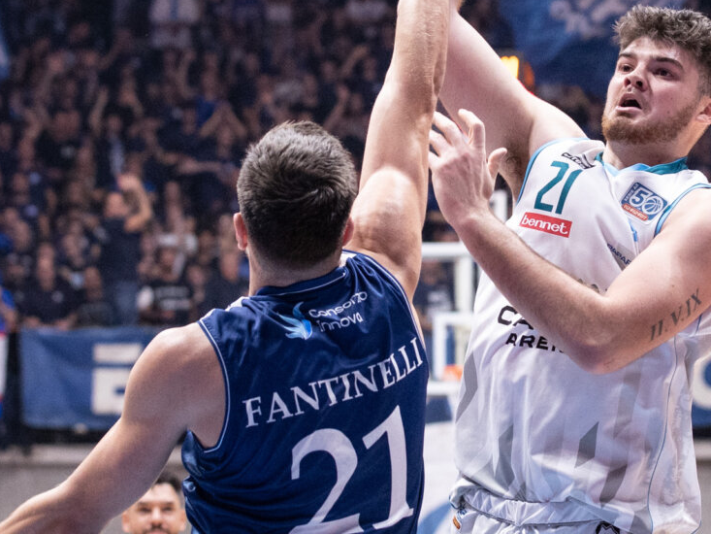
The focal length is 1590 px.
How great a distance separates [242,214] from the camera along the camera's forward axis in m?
3.63

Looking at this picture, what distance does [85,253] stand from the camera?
16.3 m

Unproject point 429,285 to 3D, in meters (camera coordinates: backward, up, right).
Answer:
(-14.87, -0.18, 0.69)

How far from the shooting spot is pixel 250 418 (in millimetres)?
3361

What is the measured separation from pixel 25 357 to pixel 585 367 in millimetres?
12249

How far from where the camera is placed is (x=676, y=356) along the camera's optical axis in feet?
13.7

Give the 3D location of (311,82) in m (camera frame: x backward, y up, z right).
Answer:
(-19.31, 2.22, -0.51)

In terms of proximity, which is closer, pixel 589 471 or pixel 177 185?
pixel 589 471

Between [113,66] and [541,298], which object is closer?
[541,298]

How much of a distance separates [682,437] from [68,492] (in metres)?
1.66

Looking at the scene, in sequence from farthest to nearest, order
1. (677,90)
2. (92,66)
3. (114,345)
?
1. (92,66)
2. (114,345)
3. (677,90)

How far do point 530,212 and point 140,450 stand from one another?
1.42 meters

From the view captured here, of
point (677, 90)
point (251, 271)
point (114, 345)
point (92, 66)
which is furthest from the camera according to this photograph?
point (92, 66)

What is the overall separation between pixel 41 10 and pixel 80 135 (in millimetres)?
2773

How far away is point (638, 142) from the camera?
4312mm

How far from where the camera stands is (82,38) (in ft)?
65.5

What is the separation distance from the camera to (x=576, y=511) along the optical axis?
4.02 metres

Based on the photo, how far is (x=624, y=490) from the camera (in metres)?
4.02

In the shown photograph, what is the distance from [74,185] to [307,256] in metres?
14.5

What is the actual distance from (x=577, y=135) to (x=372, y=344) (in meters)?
1.27

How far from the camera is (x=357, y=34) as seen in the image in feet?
65.5

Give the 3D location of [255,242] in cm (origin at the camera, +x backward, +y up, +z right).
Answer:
(-353, 5, -21)

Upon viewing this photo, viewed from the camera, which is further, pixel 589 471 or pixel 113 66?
pixel 113 66
